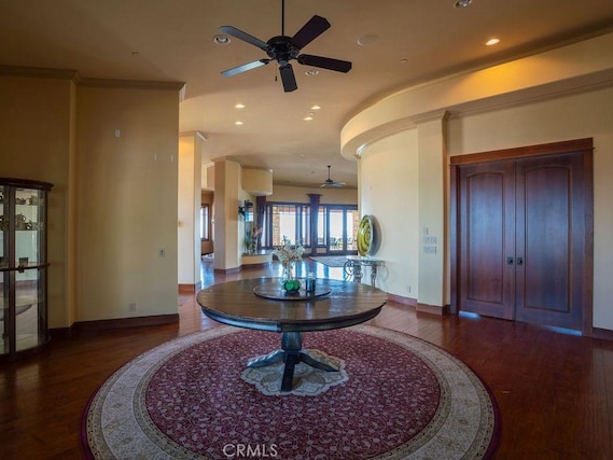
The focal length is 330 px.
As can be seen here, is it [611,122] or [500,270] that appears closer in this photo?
[611,122]

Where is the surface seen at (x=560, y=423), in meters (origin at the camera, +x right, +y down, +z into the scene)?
(1.76, 1.35, 2.29)

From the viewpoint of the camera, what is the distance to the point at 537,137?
4.42 metres

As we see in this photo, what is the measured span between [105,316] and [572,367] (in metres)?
5.44

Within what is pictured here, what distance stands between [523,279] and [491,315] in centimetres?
68

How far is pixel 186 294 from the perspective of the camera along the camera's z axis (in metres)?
6.59

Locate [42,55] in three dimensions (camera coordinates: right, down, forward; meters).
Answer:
(-3.04, -2.01, 3.77)

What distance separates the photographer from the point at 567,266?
423 cm

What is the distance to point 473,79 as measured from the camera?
447cm

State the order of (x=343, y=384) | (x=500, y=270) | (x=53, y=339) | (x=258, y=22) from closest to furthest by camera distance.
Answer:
(x=343, y=384) < (x=258, y=22) < (x=53, y=339) < (x=500, y=270)

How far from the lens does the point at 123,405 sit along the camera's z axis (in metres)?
2.48

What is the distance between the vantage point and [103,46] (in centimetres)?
366

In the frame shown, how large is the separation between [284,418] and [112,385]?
5.27 feet

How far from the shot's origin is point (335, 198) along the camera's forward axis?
15.3 m

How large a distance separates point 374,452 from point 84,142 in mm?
4818

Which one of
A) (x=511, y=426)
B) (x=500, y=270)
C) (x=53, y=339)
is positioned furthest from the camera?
(x=500, y=270)

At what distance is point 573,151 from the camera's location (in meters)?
4.14

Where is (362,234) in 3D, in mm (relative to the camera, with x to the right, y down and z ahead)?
(1137, 86, 6702)

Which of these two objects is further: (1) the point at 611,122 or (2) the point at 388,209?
(2) the point at 388,209

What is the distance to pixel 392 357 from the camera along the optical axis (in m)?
3.41

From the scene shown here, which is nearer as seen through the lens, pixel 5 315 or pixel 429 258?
pixel 5 315

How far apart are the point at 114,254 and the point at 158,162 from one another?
140cm

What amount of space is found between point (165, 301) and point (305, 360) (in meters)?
2.62
